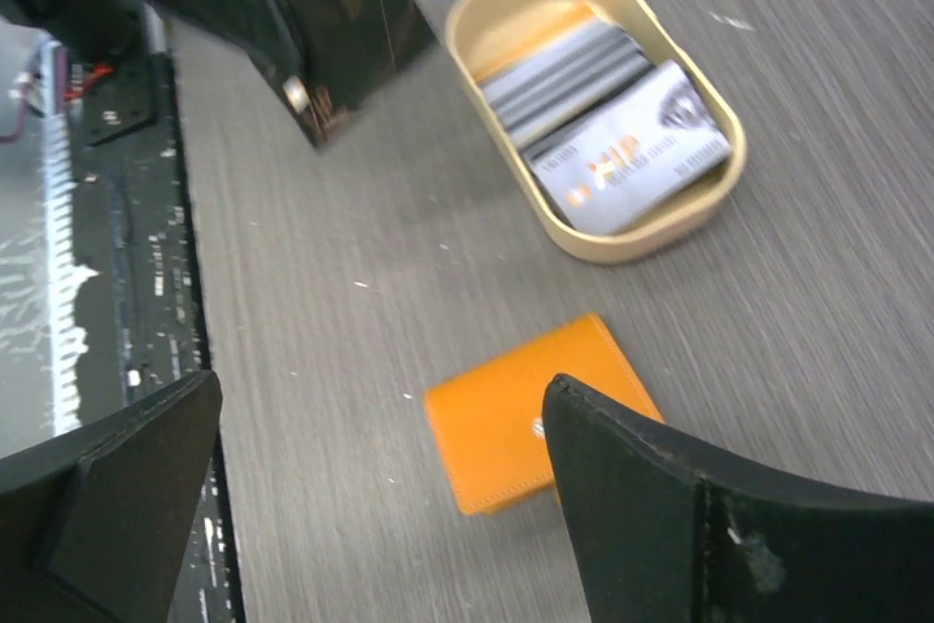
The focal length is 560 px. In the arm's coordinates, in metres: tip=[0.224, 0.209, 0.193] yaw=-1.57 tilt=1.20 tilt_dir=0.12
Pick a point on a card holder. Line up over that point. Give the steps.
Card holder: at (484, 405)
Going straight down, the gripper lands at: (462, 438)
Offset right in the picture ~ 0.012 m
Offset up in the picture ~ 0.017 m
Picture right, in the arm's axes = (cos(yaw), sin(yaw)) = (cos(-1.57), sin(-1.57)) = (0.001, -1.000)
Picture up, in the arm's axes = (-sin(yaw), cos(yaw)) = (1.000, 0.001)
Move = offset right * picture right + offset up * picture up = 0.012 * (0.001, -1.000) + 0.017 * (1.000, 0.001) = (0.017, -0.012) m
Goal = tip + move = (0.224, 0.209) + (0.017, -0.012) = (0.241, 0.197) m
Length of the move = sqrt(0.017**2 + (-0.012)**2) = 0.021 m
Lined up before the move (within 0.02 m)? 0.021 >= 0.02, so no
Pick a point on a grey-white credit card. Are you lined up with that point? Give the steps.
Grey-white credit card: at (647, 143)
Going straight down, the gripper lands at: (462, 438)
Offset right in the picture ~ 0.104 m
Offset up in the picture ~ 0.144 m
Picture right, in the arm's axes = (cos(yaw), sin(yaw)) = (cos(-1.57), sin(-1.57)) = (0.001, -1.000)
Picture up, in the arm's axes = (-sin(yaw), cos(yaw)) = (1.000, 0.001)
Move = offset right * picture right + offset up * picture up = 0.104 * (0.001, -1.000) + 0.144 * (1.000, 0.001) = (0.144, -0.104) m
Goal = tip + move = (0.224, 0.209) + (0.144, -0.104) = (0.368, 0.105) m
Length of the move = sqrt(0.144**2 + (-0.104)**2) = 0.178 m
Lined up (within 0.02 m)? 0.178 >= 0.02, so no
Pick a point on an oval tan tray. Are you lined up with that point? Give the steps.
Oval tan tray: at (488, 26)
Going straight down, the gripper lands at: (462, 438)
Offset right in the picture ~ 0.027 m
Offset up in the picture ~ 0.262 m
Picture right, in the arm's axes = (cos(yaw), sin(yaw)) = (cos(-1.57), sin(-1.57)) = (0.001, -1.000)
Picture up, in the arm's axes = (-sin(yaw), cos(yaw)) = (1.000, 0.001)
Move = offset right * picture right + offset up * picture up = 0.027 * (0.001, -1.000) + 0.262 * (1.000, 0.001) = (0.262, -0.027) m
Goal = tip + move = (0.224, 0.209) + (0.262, -0.027) = (0.486, 0.182) m
Length of the move = sqrt(0.262**2 + (-0.027)**2) = 0.263 m
Lined up (within 0.02 m)? 0.263 >= 0.02, so no
